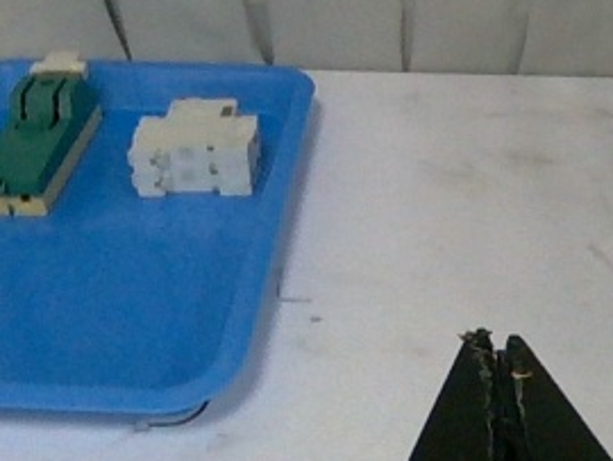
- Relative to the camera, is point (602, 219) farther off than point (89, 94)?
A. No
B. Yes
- A.
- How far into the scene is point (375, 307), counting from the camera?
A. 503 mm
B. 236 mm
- A.
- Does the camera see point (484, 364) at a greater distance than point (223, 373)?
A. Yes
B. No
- B.
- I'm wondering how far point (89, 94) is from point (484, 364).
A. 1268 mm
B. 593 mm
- B.
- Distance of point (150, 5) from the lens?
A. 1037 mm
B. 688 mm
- B.
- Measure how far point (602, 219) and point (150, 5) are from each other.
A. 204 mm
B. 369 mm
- B.
